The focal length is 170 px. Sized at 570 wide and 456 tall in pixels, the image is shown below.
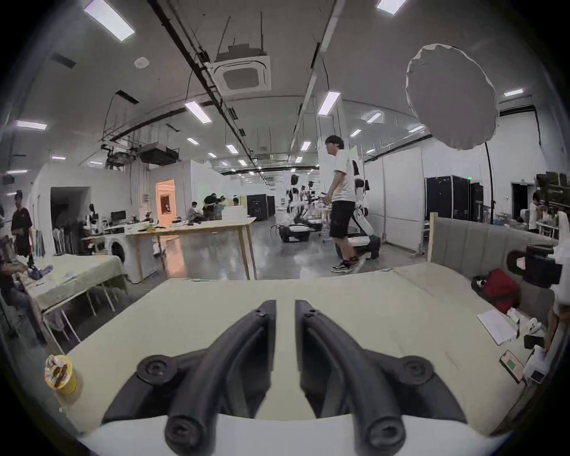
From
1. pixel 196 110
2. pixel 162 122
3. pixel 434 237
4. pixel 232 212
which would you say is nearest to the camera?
pixel 434 237

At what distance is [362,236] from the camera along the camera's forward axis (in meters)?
2.458

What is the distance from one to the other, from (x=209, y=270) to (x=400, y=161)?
3769 mm

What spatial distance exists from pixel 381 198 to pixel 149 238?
438.3 centimetres

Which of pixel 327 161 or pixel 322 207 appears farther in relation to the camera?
pixel 327 161

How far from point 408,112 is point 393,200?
613.4cm

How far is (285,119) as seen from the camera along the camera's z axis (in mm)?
6731

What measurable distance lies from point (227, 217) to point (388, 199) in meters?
2.946

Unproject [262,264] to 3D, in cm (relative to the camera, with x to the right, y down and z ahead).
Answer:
(-37.0, 57.8, 266.6)

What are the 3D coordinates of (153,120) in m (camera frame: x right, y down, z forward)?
(-3.697, -3.044, 3.112)

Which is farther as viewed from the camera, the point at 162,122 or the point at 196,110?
the point at 162,122

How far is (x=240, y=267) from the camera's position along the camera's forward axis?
2563mm

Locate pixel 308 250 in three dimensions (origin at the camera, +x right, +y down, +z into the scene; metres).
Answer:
(0.447, 0.423, 3.179)

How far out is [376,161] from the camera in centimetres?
310.5

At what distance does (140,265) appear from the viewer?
5.802ft

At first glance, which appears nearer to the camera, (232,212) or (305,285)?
(305,285)

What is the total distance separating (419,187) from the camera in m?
2.106

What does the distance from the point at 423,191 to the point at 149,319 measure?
3359mm

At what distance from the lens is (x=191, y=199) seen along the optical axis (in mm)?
6038

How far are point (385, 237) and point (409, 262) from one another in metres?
1.150

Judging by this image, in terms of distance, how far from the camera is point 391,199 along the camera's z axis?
2.839 m

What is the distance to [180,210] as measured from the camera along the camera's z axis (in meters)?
6.060

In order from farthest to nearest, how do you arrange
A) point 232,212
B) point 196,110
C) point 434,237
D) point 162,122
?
point 162,122 → point 196,110 → point 232,212 → point 434,237
